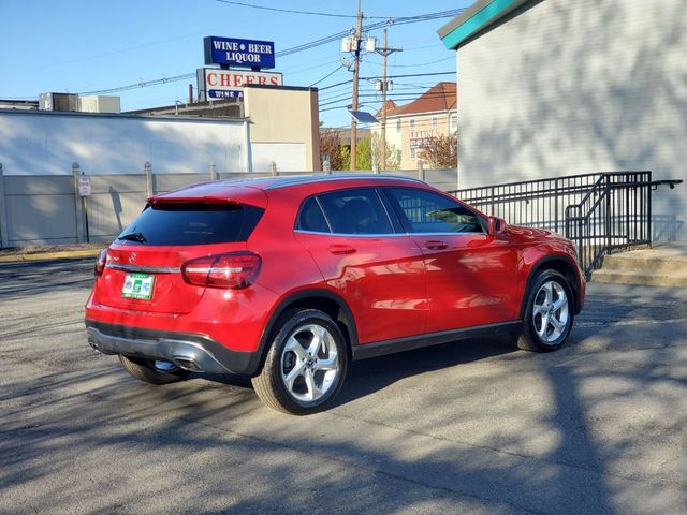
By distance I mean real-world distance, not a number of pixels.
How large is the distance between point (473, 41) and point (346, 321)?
13.9 meters

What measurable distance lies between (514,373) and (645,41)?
1054 centimetres

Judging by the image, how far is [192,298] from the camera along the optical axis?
19.4ft

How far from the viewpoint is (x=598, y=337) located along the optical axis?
879cm

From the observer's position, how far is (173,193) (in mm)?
6660

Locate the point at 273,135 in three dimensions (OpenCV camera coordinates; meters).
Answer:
(-3.58, -6.20, 44.06)

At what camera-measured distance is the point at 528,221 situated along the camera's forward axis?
18.2m

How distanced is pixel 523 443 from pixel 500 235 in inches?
102

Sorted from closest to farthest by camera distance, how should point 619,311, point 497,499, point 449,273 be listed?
point 497,499, point 449,273, point 619,311

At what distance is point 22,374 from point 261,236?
3.10 metres

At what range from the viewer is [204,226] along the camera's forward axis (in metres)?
6.19

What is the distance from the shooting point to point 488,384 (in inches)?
276

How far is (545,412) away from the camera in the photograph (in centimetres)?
617

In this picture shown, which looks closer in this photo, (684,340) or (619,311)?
(684,340)

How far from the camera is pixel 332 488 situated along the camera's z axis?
485 cm

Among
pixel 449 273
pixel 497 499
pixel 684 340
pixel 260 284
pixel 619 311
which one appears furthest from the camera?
pixel 619 311

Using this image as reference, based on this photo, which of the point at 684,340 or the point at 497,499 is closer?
the point at 497,499

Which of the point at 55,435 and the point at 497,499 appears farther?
the point at 55,435

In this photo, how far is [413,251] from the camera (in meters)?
6.93

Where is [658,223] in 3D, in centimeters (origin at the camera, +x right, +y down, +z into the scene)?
(576, -62, 1581)

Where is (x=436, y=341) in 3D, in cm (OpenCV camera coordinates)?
(76, 69, 713)

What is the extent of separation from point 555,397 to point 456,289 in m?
1.23

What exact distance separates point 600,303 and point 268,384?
6349 millimetres
